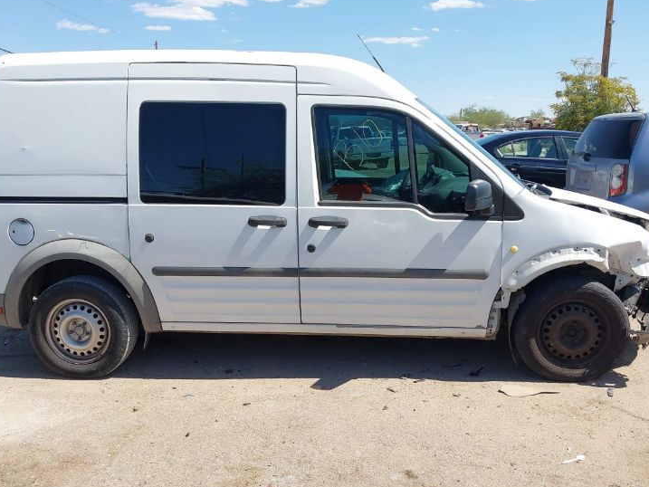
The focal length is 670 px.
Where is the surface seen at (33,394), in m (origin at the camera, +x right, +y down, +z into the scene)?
(-2.11, 1.09, 4.80)

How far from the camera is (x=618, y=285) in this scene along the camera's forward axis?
16.1 ft

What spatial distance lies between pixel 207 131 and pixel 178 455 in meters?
2.22

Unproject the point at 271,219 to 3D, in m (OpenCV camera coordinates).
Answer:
(-0.38, -0.17, 4.71)

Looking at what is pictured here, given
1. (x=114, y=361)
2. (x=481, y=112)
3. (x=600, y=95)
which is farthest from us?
(x=481, y=112)

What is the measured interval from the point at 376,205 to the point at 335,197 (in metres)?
0.30

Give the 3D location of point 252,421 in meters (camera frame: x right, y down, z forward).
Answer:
(-0.47, 1.16, 4.34)

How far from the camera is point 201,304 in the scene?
4.92m

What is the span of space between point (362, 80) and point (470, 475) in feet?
8.86

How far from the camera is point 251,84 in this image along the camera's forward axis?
472cm

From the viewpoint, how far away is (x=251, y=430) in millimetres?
4215

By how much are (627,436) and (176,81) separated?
3798 mm

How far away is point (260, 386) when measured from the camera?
16.1 feet

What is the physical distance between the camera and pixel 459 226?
4671mm

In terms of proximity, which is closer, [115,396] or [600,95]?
[115,396]

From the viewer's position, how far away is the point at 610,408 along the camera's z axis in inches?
178

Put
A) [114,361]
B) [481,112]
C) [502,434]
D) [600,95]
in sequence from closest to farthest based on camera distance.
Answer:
[502,434] < [114,361] < [600,95] < [481,112]

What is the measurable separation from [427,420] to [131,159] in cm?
272

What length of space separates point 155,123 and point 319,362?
2248 mm

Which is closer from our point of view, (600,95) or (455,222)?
(455,222)

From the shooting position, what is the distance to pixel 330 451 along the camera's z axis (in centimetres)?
395

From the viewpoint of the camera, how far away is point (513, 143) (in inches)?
465
